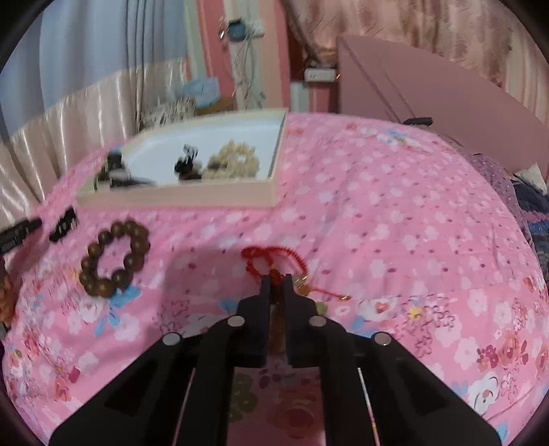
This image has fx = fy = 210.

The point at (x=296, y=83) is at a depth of 880 mm.
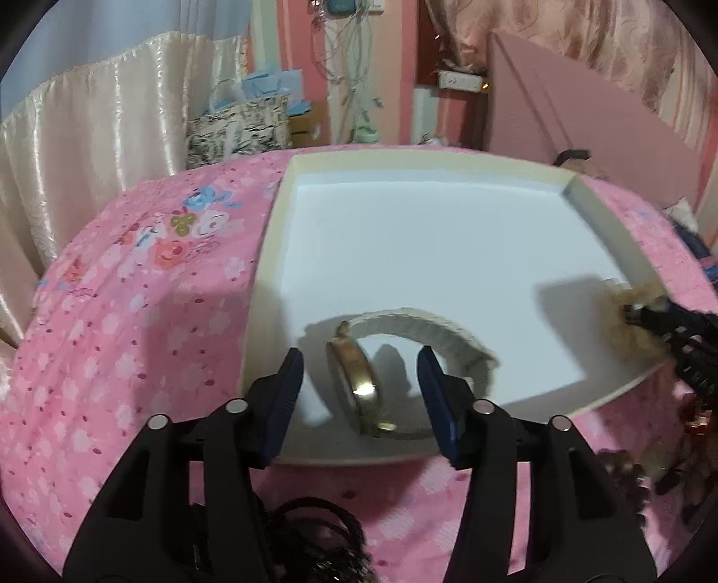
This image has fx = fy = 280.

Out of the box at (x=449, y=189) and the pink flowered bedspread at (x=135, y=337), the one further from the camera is the box.
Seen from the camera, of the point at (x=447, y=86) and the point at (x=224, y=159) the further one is the point at (x=447, y=86).
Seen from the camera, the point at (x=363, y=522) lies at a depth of 87 mm.
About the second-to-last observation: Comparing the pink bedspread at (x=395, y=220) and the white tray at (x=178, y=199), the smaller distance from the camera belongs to the pink bedspread.
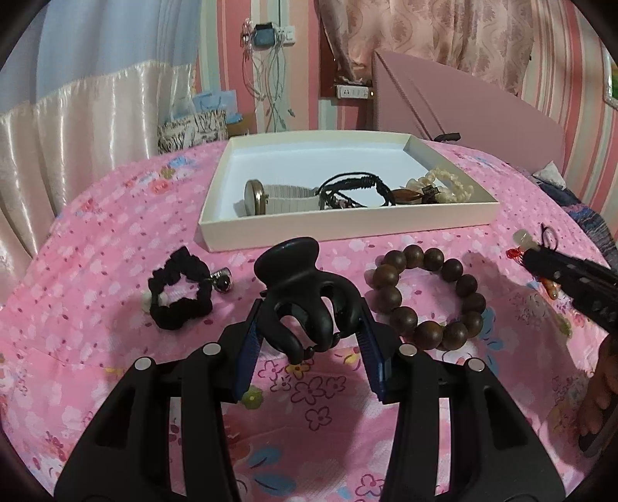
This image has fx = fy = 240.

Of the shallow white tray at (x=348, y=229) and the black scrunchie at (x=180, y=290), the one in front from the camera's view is the black scrunchie.
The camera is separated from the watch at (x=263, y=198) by 200 mm.
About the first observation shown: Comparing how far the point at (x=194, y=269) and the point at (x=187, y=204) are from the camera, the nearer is the point at (x=194, y=269).
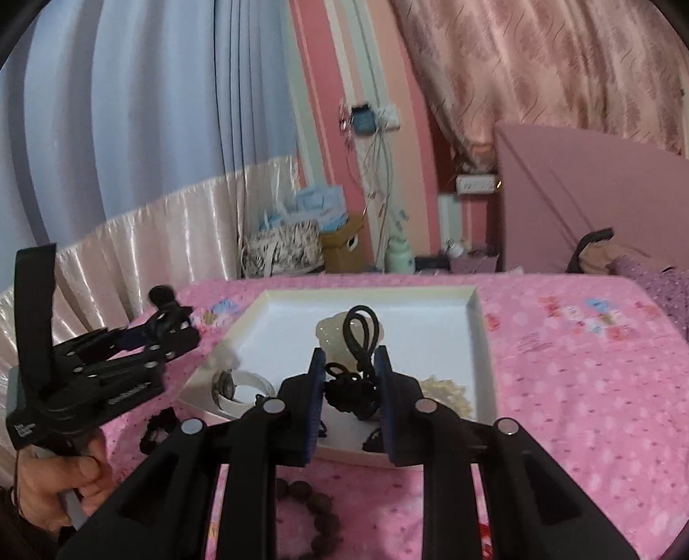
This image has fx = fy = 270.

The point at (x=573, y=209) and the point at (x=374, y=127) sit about 791 mm from each other.
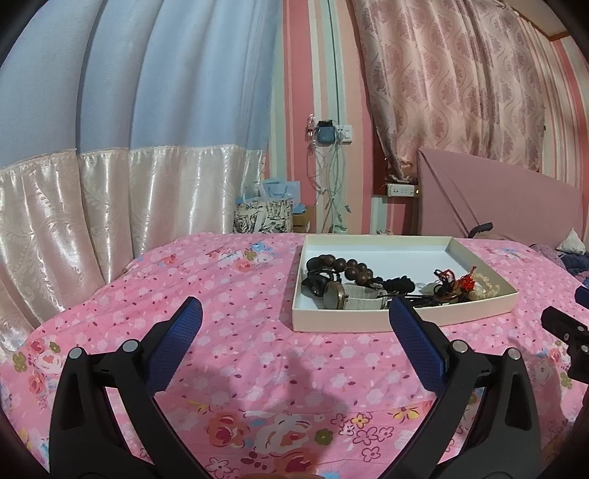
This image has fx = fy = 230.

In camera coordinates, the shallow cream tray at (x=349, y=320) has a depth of 227 mm.
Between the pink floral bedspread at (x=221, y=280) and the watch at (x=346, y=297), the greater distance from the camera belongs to the pink floral bedspread.
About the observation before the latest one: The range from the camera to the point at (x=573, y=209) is 687 mm.
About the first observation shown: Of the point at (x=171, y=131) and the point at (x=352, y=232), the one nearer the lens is the point at (x=352, y=232).
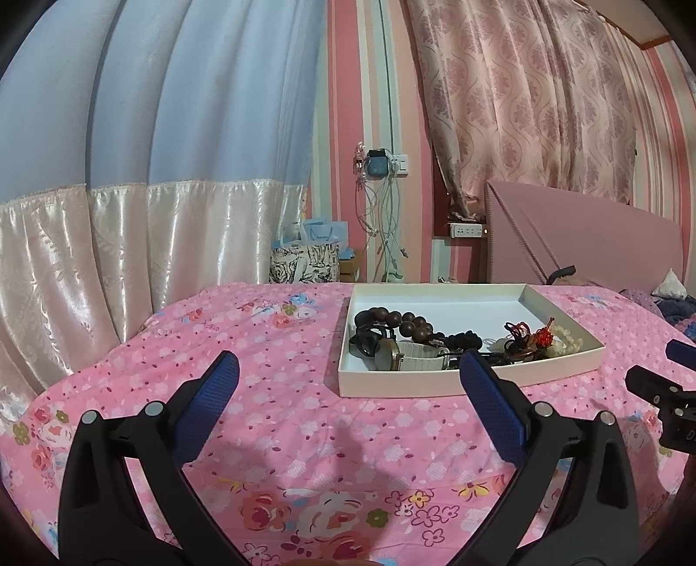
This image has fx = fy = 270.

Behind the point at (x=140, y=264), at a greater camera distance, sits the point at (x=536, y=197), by 594 mm.
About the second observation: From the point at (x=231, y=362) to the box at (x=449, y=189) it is 240 mm.
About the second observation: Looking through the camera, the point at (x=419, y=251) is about 194 mm away.
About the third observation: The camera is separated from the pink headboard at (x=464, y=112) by 898 mm.
